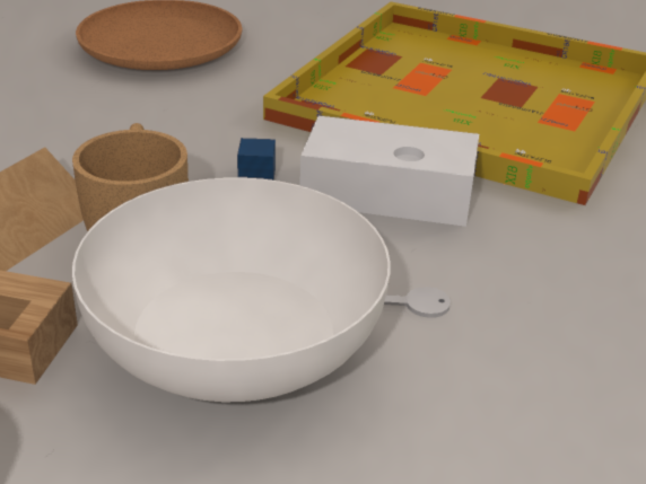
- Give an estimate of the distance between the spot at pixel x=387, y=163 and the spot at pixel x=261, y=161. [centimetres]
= 9.6
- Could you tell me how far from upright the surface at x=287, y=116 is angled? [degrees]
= 0
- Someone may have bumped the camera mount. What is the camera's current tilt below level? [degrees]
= 34
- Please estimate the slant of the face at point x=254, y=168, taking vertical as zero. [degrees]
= 0
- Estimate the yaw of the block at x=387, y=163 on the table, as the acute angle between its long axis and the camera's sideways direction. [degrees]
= 11
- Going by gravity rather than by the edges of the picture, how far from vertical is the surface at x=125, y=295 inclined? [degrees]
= 46
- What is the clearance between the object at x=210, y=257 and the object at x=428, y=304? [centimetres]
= 2.5
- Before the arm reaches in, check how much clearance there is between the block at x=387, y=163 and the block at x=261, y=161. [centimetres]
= 2.4
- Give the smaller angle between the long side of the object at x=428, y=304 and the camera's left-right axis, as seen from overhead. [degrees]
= 15
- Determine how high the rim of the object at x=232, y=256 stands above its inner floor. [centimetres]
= 5.1
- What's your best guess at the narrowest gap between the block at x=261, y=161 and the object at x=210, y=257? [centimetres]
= 9.3
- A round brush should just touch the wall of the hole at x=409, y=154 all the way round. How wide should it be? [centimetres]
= 2.1
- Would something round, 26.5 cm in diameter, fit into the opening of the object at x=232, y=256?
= no
